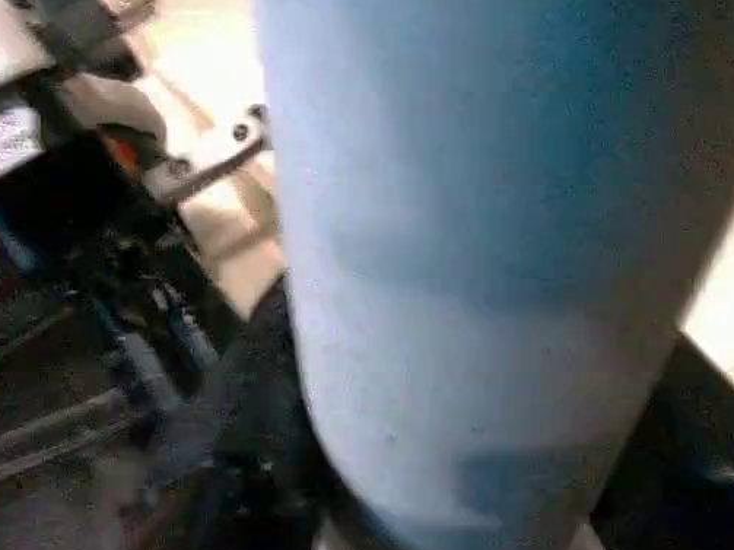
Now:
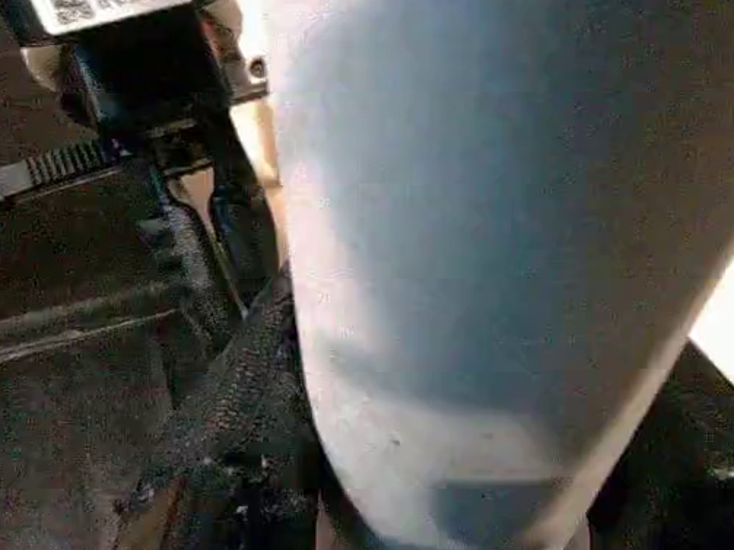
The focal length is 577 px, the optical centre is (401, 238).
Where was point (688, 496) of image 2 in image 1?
on the gripper
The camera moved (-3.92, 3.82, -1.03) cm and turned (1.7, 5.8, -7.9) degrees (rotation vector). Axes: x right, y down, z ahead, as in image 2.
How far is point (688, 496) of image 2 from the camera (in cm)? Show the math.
Same point in image 1: it moves with the camera, so can't triangulate
Estimated depth ≈ 7.0 cm
